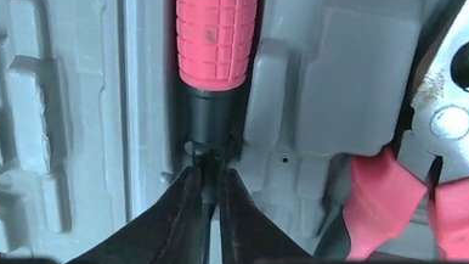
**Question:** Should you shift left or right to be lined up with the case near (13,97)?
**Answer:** left

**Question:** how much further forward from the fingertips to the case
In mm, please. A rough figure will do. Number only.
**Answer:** 27

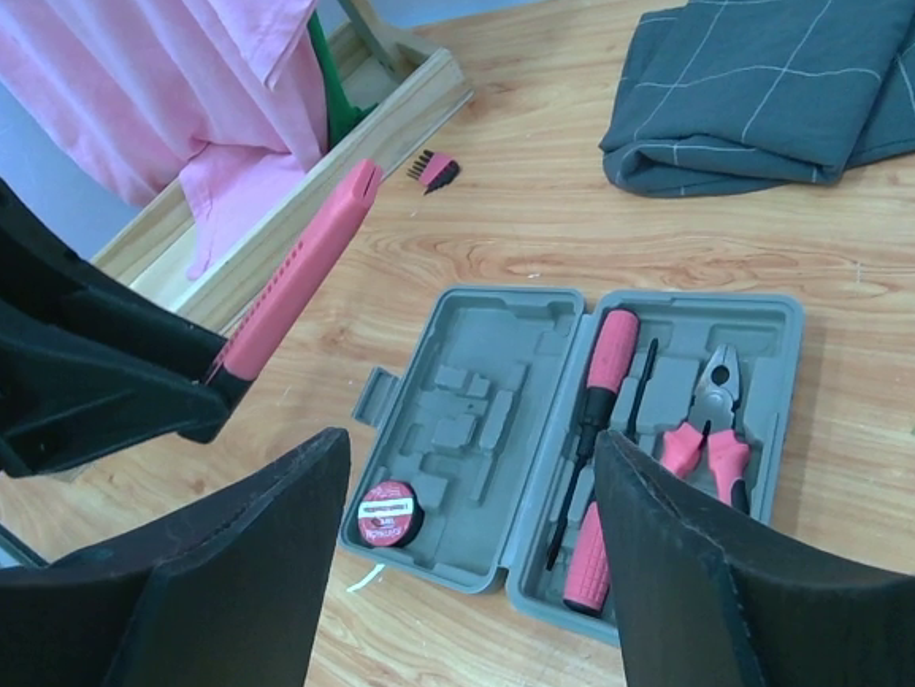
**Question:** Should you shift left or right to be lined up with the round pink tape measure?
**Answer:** left

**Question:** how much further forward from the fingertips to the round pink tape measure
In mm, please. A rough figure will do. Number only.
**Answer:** 99

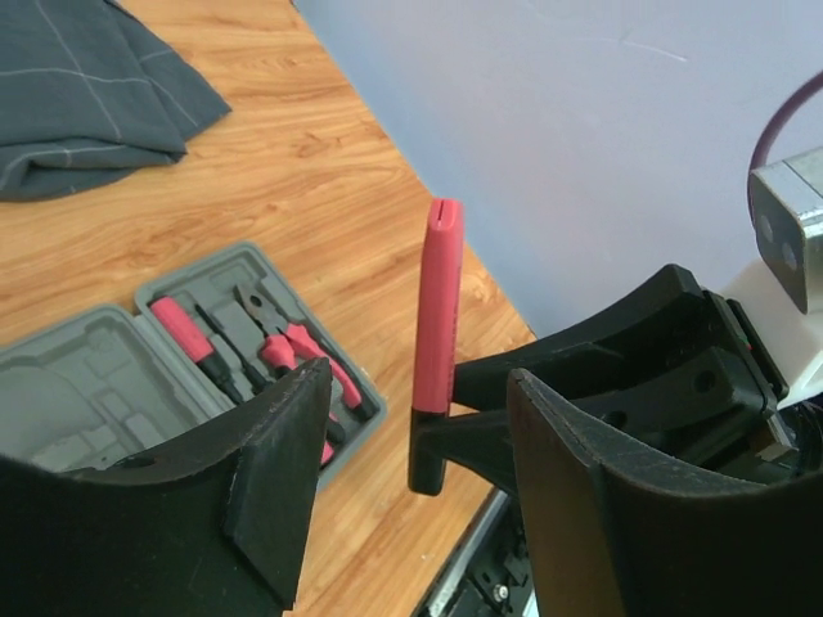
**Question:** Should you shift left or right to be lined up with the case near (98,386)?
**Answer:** left

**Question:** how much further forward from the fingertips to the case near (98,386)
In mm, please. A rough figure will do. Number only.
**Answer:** 89

